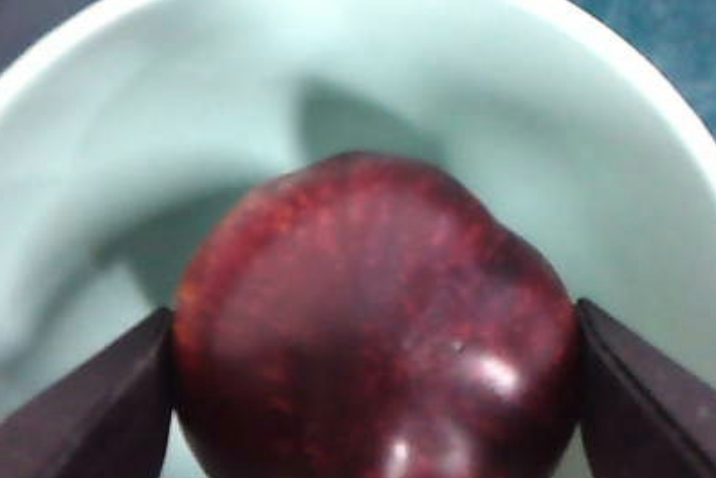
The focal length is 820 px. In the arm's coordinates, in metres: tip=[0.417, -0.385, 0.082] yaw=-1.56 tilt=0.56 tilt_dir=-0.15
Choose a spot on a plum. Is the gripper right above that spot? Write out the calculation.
Plum: at (377, 354)
Going straight down, the gripper lands at: (384, 327)
Error right in the picture ≈ -0.003 m
Error up in the picture ≈ -0.003 m
Picture right, in the arm's axes = (cos(yaw), sin(yaw)) = (cos(-1.56), sin(-1.56)) = (0.011, -1.000)
Picture up, in the arm's axes = (-sin(yaw), cos(yaw)) = (1.000, 0.011)
Move = error right * picture right + error up * picture up = -0.003 * (0.011, -1.000) + (-0.003) * (1.000, 0.011) = (-0.003, 0.003) m
Goal = tip + move = (0.417, -0.385) + (-0.003, 0.003) = (0.414, -0.382) m
Length of the move = sqrt((-0.003)^2 + 0.003^2) = 0.004 m
Lined up (within 0.02 m)? 0.004 < 0.02, so yes
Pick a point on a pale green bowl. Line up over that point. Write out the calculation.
Pale green bowl: at (60, 166)
Going straight down, the gripper lands at: (384, 327)
Error right in the picture ≈ -0.049 m
Error up in the picture ≈ 0.024 m
Picture right, in the arm's axes = (cos(yaw), sin(yaw)) = (cos(-1.56), sin(-1.56)) = (0.011, -1.000)
Picture up, in the arm's axes = (-sin(yaw), cos(yaw)) = (1.000, 0.011)
Move = error right * picture right + error up * picture up = -0.049 * (0.011, -1.000) + 0.024 * (1.000, 0.011) = (0.023, 0.049) m
Goal = tip + move = (0.417, -0.385) + (0.023, 0.049) = (0.440, -0.336) m
Length of the move = sqrt(0.023^2 + 0.049^2) = 0.054 m
Lined up before moving (within 0.02 m)? 0.054 >= 0.02, so no
